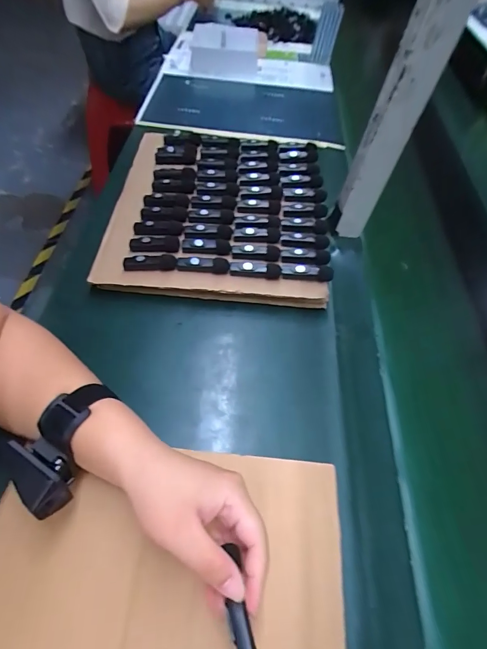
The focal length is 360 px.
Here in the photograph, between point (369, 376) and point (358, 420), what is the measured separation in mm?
59

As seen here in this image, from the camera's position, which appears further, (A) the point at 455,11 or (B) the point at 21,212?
(B) the point at 21,212

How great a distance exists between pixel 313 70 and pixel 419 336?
68.1cm

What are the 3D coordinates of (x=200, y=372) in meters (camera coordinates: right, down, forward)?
(-0.048, 0.055, 0.409)

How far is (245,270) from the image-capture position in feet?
1.473

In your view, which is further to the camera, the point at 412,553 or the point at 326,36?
the point at 326,36

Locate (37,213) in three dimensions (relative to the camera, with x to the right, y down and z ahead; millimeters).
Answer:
(-852, -459, 1490)

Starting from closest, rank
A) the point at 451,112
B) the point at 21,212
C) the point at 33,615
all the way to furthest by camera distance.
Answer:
the point at 33,615
the point at 451,112
the point at 21,212

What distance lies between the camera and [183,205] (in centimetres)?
51.0

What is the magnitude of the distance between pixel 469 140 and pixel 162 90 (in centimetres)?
75.0

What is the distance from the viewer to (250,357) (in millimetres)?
420

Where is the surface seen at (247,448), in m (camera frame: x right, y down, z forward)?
(0.004, 0.125, 0.363)

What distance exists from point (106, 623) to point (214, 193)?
0.501 meters

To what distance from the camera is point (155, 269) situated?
451 mm

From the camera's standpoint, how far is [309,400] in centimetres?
39.6

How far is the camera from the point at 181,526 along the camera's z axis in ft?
0.802

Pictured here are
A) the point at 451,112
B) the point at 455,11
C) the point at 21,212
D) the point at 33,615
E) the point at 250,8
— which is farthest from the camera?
the point at 21,212

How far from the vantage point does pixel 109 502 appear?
0.321m

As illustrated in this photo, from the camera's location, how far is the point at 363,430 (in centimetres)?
38.7

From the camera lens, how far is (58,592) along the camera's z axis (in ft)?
0.970

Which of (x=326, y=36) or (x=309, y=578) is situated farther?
(x=326, y=36)

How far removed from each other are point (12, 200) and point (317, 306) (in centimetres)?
160.2

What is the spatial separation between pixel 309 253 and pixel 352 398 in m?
0.186
